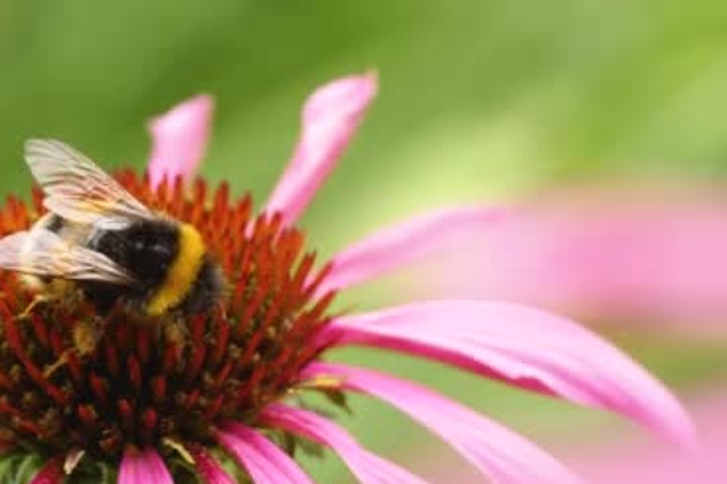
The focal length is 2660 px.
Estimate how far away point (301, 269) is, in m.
0.24
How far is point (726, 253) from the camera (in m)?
0.19
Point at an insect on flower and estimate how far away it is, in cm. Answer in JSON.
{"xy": [105, 245], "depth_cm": 22.0}
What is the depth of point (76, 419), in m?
0.23
